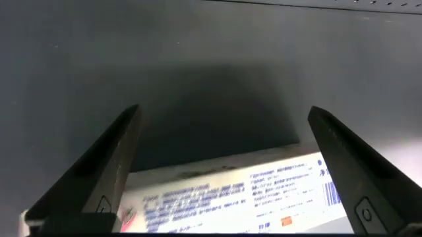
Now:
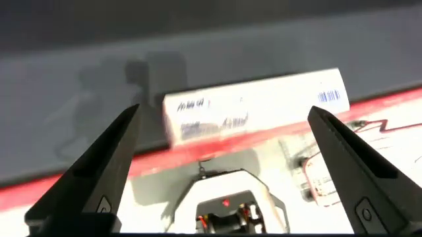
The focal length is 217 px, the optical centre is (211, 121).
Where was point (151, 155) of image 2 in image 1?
out of view
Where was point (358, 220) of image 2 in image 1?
on the gripper
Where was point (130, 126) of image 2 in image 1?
on the gripper
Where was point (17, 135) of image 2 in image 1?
out of view
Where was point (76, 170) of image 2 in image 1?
on the gripper
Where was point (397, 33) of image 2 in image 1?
out of view
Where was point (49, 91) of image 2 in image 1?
out of view
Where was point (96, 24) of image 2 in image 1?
out of view
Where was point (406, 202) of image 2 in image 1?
on the gripper
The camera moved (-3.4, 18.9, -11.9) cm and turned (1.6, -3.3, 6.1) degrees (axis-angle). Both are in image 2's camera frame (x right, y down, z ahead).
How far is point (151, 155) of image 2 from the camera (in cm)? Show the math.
In image 1: out of view, so can't triangulate
Depth ≈ 23.7 cm
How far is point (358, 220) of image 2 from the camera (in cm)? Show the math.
In image 1: it moves with the camera, so can't triangulate
Depth ≈ 8.7 cm
